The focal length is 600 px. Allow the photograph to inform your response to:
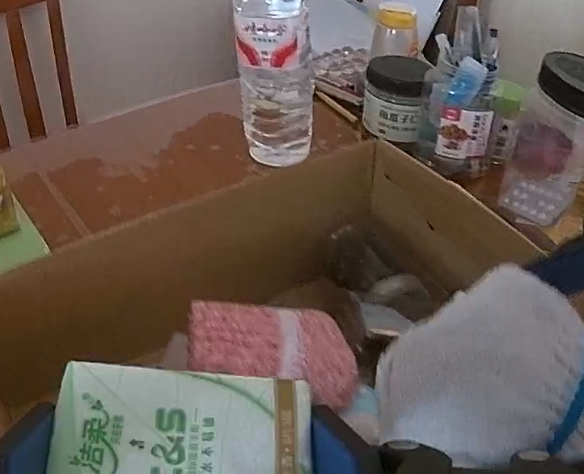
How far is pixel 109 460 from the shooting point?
12.9 centimetres

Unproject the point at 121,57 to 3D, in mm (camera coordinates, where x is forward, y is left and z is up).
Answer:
(1297, 377, 417)

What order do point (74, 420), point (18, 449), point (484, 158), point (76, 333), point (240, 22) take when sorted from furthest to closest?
point (484, 158)
point (240, 22)
point (76, 333)
point (74, 420)
point (18, 449)

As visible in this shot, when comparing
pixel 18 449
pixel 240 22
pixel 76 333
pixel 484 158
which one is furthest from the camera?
pixel 484 158

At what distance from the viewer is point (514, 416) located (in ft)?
0.503

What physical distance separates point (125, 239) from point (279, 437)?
0.675 feet

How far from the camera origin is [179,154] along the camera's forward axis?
0.585m

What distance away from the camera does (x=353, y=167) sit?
0.399 meters

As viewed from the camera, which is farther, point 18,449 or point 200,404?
point 200,404

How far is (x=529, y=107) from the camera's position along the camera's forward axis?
465 mm

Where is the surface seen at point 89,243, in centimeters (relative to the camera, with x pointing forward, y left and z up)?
(30.6, 10.6, -0.3)

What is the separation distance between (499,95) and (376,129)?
0.131 meters

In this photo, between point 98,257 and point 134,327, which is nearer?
point 98,257

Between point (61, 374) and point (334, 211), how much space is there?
0.685 feet

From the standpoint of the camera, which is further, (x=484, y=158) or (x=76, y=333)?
(x=484, y=158)

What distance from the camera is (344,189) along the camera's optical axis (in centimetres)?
40.7

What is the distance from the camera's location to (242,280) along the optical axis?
39.3cm

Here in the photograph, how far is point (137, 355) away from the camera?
37.4cm

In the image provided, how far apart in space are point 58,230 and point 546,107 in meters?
0.417

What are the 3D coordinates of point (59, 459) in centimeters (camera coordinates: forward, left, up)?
(12.6, 5.3, -5.2)

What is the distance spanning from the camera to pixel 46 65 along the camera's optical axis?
1.154 m

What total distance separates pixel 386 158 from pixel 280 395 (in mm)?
277

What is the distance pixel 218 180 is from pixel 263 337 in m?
0.280
